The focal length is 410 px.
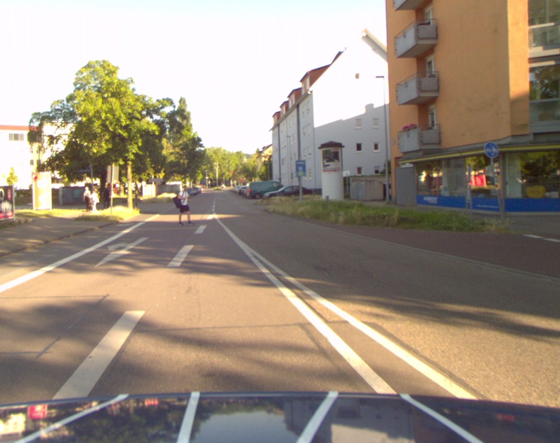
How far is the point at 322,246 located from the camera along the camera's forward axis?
12019 millimetres

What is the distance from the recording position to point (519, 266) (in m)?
9.61

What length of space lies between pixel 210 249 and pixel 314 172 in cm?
3916

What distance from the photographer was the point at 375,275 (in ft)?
27.2

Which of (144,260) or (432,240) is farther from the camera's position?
(432,240)

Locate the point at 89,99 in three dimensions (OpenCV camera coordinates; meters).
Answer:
(-11.38, -7.17, 21.88)

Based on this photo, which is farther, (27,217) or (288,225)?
(27,217)

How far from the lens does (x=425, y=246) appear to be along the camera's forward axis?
12014 millimetres

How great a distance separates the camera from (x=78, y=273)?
790 centimetres

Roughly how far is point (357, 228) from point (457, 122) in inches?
367

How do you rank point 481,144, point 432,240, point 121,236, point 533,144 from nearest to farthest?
point 432,240 < point 121,236 < point 533,144 < point 481,144

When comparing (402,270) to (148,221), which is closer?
(402,270)

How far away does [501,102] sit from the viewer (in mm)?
18373

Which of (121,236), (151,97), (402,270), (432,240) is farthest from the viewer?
(151,97)

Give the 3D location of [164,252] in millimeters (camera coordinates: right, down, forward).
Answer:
(-3134, 830, 10493)

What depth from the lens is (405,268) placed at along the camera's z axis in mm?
9130

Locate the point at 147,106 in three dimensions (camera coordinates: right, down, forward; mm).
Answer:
(-8260, -7038, 23418)

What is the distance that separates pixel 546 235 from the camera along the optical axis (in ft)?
45.3

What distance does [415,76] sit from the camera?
25315 millimetres

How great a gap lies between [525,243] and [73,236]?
45.9 feet

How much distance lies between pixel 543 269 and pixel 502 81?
11788 mm

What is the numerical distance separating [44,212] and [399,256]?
21.0 metres

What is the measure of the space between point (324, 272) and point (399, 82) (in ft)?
73.2
